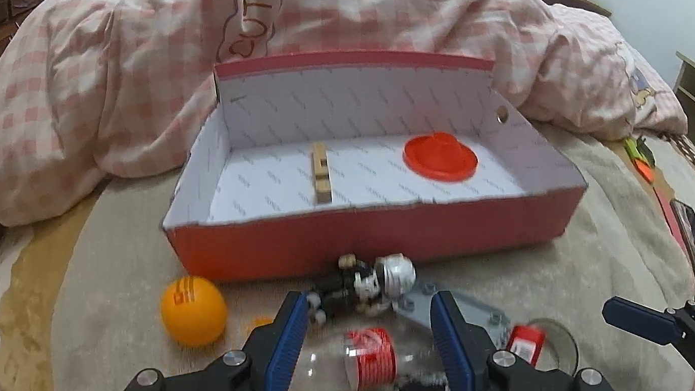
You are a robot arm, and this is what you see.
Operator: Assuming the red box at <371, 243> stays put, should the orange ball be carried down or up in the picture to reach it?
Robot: Up.
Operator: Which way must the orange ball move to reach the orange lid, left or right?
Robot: Right.
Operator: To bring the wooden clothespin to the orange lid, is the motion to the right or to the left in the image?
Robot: Right.
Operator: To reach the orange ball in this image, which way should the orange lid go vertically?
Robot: Down.
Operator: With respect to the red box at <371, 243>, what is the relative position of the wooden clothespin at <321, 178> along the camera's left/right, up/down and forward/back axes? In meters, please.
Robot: 0.039m left, 0.046m up, 0.069m forward.
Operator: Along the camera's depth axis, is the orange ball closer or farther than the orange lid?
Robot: Closer.
